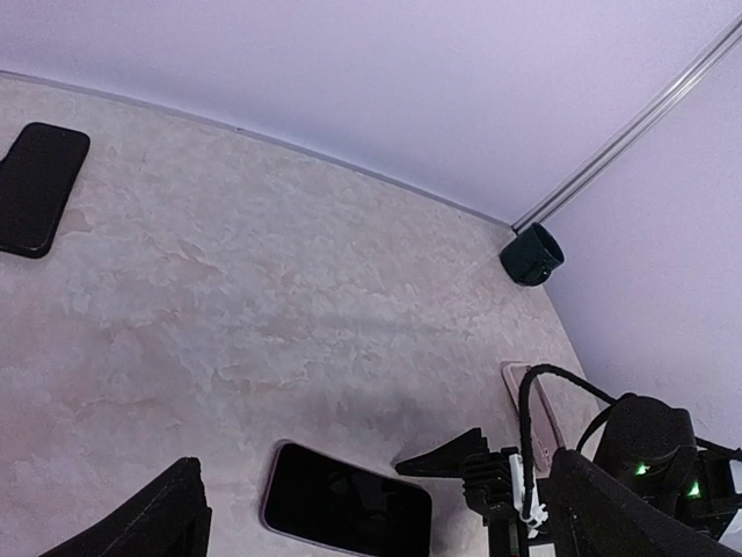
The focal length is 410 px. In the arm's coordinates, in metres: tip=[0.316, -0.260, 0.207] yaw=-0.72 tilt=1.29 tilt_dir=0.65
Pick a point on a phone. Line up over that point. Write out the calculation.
Phone: pixel (326, 501)
Where the gripper would land: (198, 537)
Gap right in the picture ≈ 0.090 m
Gap up in the picture ≈ 0.043 m
Picture right, in the arm's axes = (cos(yaw), sin(yaw)) = (cos(-0.72), sin(-0.72)) = (0.752, -0.659)
Picture up, in the arm's axes = (-sin(yaw), cos(yaw)) = (0.659, 0.752)
Move = gap right × picture right + gap up × picture up = 0.090 × (0.752, -0.659) + 0.043 × (0.659, 0.752) = (0.096, -0.027) m
Target = tip + move = (0.316, -0.260) + (0.096, -0.027) = (0.412, -0.287) m
Length of the move = √(0.096² + (-0.027)²) = 0.100 m
Lined up before moving (within 0.02 m)? 0.100 ≥ 0.02, so no
